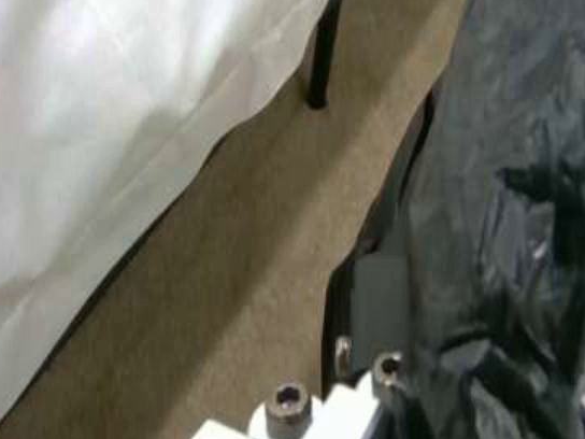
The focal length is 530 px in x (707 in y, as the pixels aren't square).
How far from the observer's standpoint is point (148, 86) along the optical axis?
195 millimetres

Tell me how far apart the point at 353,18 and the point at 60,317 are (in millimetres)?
678

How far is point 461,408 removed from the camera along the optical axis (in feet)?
0.22

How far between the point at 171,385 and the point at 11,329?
1.243 feet

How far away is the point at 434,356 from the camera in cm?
7.3

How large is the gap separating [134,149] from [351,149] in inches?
20.92

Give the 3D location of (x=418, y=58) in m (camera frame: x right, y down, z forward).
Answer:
(0.198, -0.189, 0.807)

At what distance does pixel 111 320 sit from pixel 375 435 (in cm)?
54.2

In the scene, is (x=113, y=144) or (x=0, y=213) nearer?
(x=0, y=213)

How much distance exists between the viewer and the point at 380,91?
0.77 meters

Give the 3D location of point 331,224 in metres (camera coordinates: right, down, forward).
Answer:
(0.052, 0.004, 0.665)

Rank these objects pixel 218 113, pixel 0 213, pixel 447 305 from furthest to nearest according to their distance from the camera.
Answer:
pixel 218 113 > pixel 0 213 > pixel 447 305

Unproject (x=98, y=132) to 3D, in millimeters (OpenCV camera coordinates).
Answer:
(-61, -21, 184)

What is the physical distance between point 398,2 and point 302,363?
1.628 feet

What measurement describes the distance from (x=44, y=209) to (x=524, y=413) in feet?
0.52

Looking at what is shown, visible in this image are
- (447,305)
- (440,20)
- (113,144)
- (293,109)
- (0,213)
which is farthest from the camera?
(440,20)

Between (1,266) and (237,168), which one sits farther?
(237,168)

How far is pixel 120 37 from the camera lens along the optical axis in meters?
0.18

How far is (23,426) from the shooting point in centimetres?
53.3

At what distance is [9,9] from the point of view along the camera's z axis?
0.14m

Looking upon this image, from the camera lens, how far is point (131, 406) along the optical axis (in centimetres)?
55.0

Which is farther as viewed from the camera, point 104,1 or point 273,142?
point 273,142

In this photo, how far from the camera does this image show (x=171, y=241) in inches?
24.82
